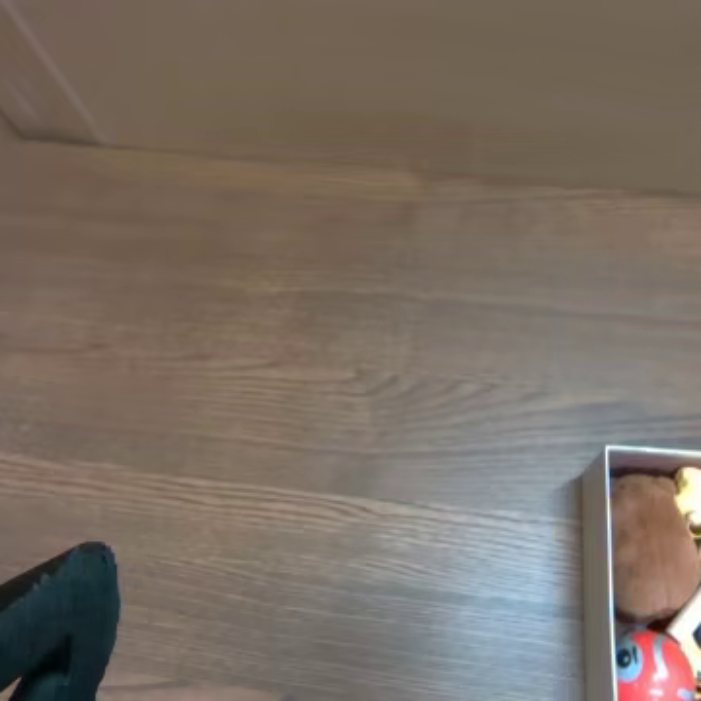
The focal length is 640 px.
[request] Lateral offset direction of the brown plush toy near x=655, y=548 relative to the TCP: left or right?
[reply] right
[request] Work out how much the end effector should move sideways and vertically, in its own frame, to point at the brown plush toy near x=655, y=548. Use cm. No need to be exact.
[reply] You'd move 16 centimeters right and 27 centimeters down.
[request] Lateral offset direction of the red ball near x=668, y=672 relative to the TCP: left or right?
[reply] right
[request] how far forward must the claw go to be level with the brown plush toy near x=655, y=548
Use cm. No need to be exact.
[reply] Around 29 centimeters forward.
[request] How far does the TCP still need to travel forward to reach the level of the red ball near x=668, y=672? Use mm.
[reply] That'd be 217 millimeters.
